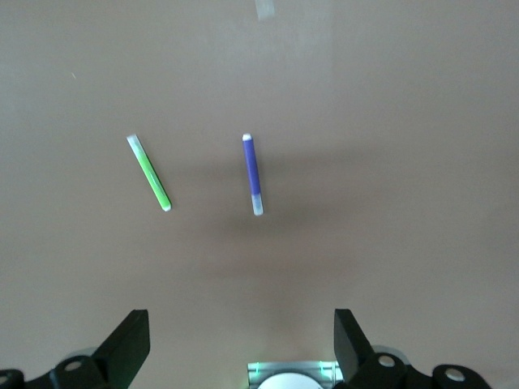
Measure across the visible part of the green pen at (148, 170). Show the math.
Real size ≈ 13.5 cm
Opposite edges: (130, 135), (169, 210)
Apparent size = √((169 - 130)² + (210 - 135)²) = 85 px
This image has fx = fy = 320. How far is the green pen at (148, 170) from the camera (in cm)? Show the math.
Distance from the camera = focal length · real size / apparent size = 320 · 13.5 / 85 = 50.8 cm
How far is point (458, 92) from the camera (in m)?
0.454
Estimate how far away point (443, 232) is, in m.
0.528
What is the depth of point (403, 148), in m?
0.485
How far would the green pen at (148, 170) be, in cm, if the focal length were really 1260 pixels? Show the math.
Distance from the camera = focal length · real size / apparent size = 1260 · 13.5 / 85 = 200.1 cm
